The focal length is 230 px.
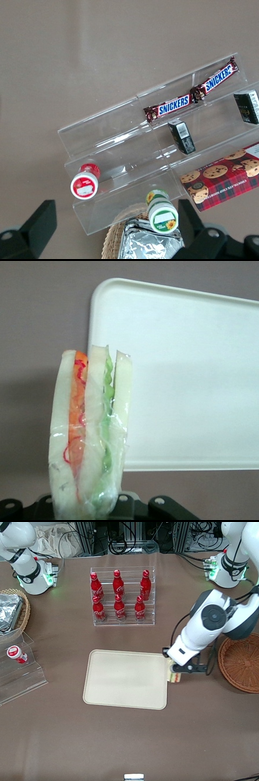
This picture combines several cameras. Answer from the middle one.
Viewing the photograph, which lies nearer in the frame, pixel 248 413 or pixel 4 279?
pixel 4 279

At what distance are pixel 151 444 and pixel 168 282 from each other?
23.5 cm

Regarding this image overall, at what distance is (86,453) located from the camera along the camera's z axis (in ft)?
0.35

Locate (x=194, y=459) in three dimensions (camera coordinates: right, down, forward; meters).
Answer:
(0.103, 0.111, 0.363)

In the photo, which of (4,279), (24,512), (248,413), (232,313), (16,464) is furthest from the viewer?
(248,413)

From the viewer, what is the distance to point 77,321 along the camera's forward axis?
298 millimetres

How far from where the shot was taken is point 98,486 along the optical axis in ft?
0.34

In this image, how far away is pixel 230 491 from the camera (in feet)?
1.28

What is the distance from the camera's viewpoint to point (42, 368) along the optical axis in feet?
0.97

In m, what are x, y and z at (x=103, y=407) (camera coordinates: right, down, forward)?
(-0.014, 0.009, 0.119)

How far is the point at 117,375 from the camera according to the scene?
5.14 inches

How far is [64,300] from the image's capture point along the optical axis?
0.955ft

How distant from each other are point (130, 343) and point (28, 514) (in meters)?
0.25

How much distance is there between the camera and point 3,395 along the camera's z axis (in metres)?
0.29

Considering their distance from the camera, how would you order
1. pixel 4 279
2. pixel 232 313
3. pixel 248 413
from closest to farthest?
pixel 4 279 < pixel 232 313 < pixel 248 413

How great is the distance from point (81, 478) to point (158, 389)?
0.24 m

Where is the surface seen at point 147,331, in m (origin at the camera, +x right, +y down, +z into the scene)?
(0.025, -0.082, 0.318)

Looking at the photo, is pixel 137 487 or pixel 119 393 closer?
pixel 119 393

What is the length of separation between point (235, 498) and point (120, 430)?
0.38 meters

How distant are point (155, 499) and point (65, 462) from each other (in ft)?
0.16

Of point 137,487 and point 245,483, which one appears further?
point 245,483

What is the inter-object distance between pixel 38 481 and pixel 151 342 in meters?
0.26

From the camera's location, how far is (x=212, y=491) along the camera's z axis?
0.38 metres
